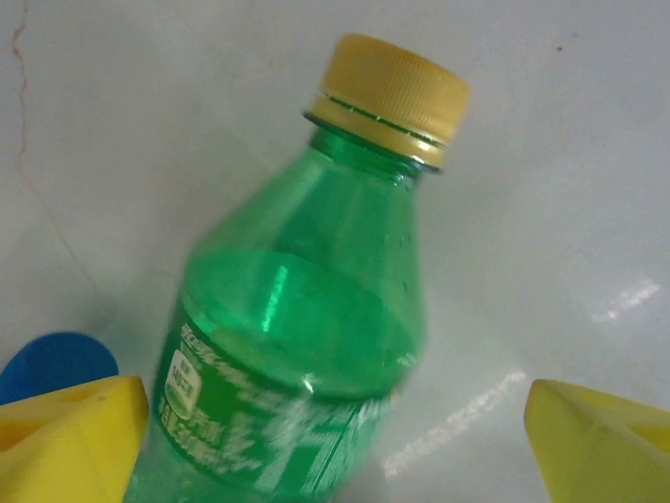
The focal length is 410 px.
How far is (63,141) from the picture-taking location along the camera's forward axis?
0.131 m

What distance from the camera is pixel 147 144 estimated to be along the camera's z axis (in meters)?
0.129

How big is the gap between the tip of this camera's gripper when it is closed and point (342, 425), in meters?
0.009

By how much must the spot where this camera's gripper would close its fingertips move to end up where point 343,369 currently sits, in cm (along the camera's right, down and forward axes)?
(0.1, -1.0, -1.0)

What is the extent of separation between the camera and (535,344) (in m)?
0.136

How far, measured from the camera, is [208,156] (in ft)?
0.419

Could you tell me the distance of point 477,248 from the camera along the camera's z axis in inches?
5.03

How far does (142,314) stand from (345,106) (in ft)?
0.369

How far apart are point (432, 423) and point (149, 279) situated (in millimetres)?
114

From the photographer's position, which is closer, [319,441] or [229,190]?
[319,441]

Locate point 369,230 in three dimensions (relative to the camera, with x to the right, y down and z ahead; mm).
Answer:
(8, -5, 89)

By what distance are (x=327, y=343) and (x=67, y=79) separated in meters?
0.115

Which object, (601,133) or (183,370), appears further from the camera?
(601,133)

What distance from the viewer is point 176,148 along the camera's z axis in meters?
0.128

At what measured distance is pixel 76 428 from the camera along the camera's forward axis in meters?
0.070

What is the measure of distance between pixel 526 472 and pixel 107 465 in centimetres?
14.3

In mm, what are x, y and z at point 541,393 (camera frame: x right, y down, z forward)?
(45, 31, 89)

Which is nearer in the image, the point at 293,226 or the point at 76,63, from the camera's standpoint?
the point at 293,226

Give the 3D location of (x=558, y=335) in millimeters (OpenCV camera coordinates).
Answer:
(74, 28, 134)

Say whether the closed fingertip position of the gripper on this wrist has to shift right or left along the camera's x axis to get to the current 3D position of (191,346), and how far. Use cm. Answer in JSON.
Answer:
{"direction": "left", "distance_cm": 3.0}

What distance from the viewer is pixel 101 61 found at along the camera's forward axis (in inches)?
4.81

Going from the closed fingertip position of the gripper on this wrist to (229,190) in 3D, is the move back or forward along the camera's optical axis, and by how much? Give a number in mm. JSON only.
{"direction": "forward", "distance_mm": 36}

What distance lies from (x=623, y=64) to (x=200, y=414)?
13.5 centimetres

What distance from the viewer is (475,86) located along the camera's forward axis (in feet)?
0.372
